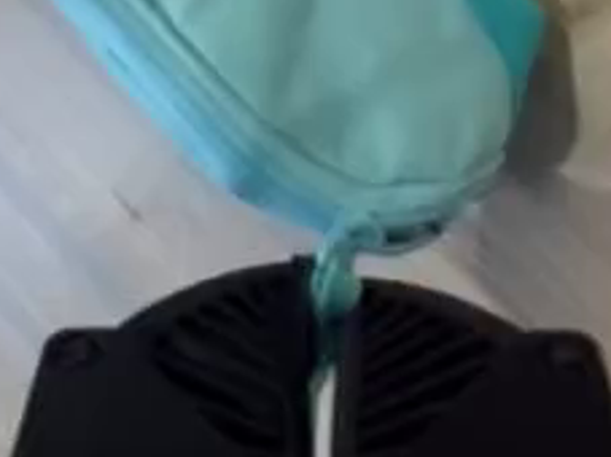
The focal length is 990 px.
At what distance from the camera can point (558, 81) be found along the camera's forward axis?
27.0cm

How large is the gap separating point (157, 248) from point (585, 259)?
0.494ft

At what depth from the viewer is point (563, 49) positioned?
0.875ft

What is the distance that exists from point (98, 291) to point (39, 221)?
35 millimetres

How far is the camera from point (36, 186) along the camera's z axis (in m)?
0.371

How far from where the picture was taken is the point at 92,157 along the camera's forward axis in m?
0.354

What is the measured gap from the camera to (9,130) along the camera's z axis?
36.9 cm

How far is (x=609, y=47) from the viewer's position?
0.856 ft

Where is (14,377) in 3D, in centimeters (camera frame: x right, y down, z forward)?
(-11.9, 6.1, 40.6)

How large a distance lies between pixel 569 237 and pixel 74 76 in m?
0.180

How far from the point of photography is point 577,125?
0.271 m

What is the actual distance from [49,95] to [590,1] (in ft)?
0.635

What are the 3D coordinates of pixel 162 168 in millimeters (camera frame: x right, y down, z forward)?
(-49, -21, 341)

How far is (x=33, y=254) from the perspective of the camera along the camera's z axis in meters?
0.382

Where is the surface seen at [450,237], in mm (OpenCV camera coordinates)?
(44, 3, 297)

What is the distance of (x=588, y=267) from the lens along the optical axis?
0.923ft
